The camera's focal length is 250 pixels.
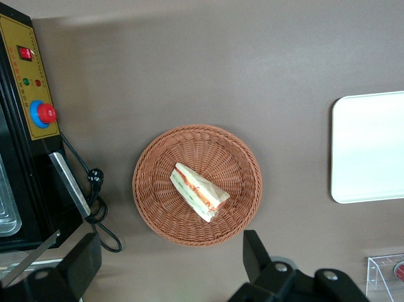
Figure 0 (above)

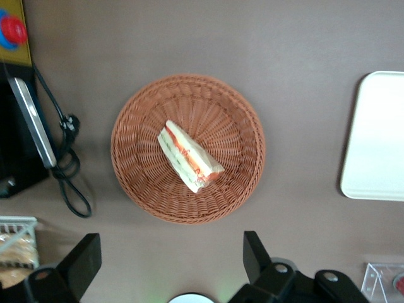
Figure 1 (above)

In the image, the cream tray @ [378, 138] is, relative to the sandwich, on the right.
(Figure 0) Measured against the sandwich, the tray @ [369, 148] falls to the right in the image.
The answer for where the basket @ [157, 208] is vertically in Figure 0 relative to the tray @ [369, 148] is down.
